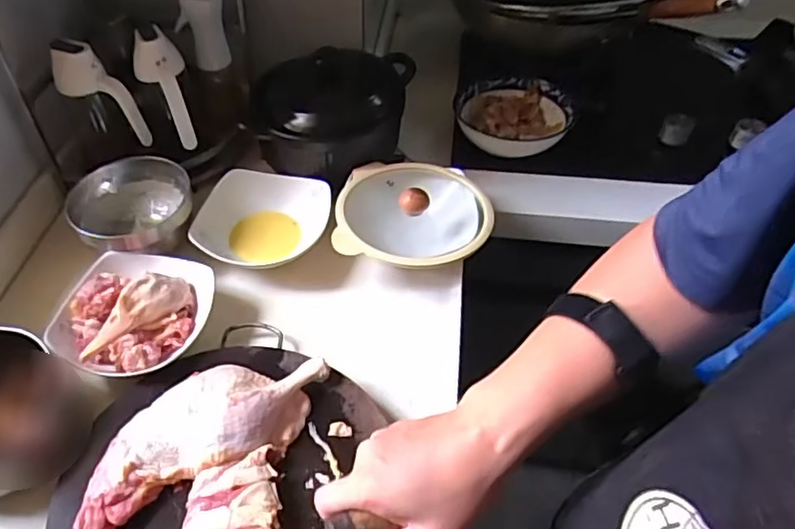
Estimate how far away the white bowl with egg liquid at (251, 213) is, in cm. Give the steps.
Endpoints: (193, 221), (329, 220)
Physical size ≈ 18.0 cm
Apparent size = sqrt((329 - 193)^2 + (221 - 220)^2) = 136 px
Focal length ≈ 590 px
Depth = focal length * physical size / apparent size = 590 * 18.0 / 136 = 78.1 cm
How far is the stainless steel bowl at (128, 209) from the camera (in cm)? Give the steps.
Endpoints: (65, 203), (192, 203)
Physical size ≈ 16.7 cm
Apparent size = 192 - 65 = 127 px
Depth = focal length * physical size / apparent size = 590 * 16.7 / 127 = 77.6 cm
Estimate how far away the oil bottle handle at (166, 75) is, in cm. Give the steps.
Endpoints: (133, 44), (198, 139)
Physical size ≈ 15.2 cm
Apparent size = sqrt((198 - 133)^2 + (139 - 44)^2) = 115 px
Depth = focal length * physical size / apparent size = 590 * 15.2 / 115 = 78.0 cm
